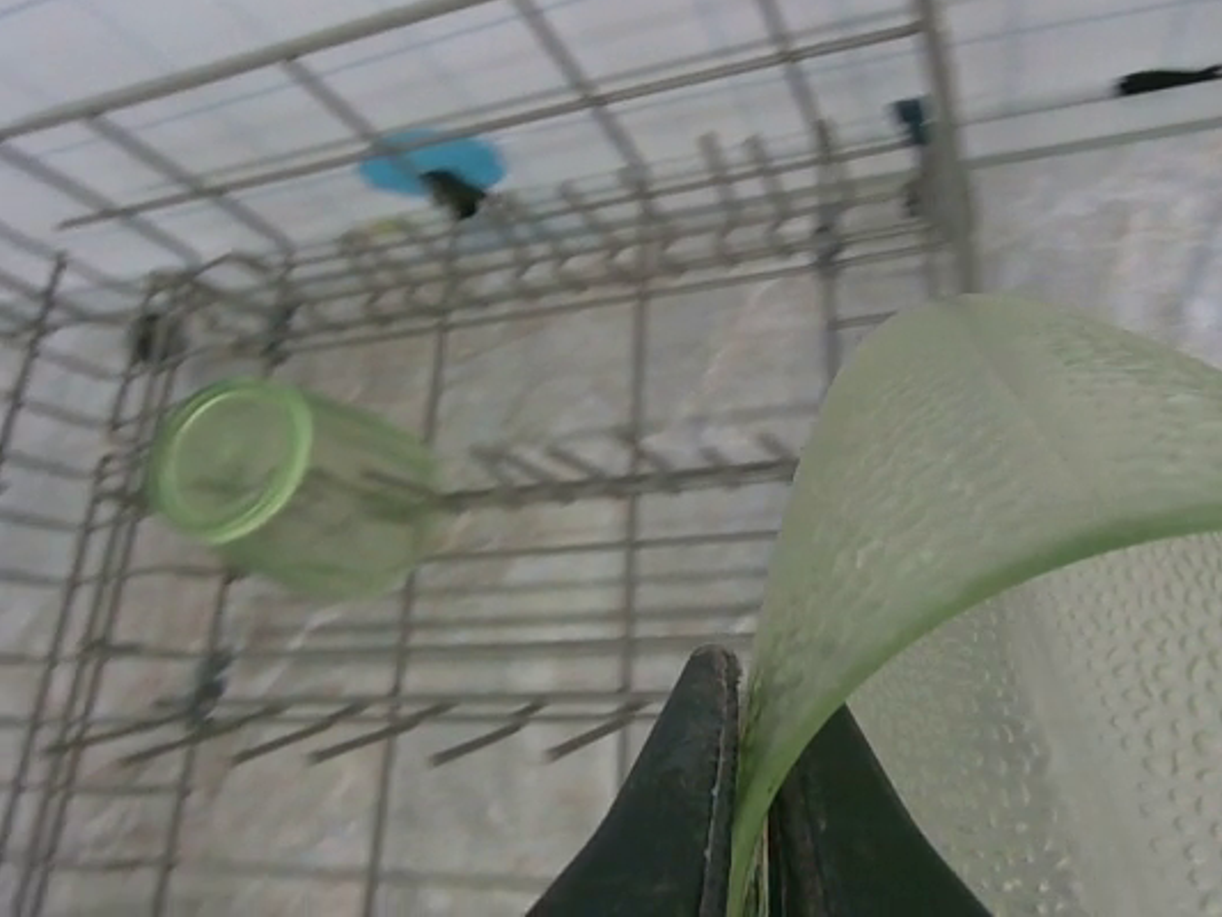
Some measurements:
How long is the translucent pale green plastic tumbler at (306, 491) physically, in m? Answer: roughly 0.115 metres
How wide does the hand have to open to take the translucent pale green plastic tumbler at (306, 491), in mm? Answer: roughly 70 millimetres
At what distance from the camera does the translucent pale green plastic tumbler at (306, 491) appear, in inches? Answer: roughly 12.8 inches
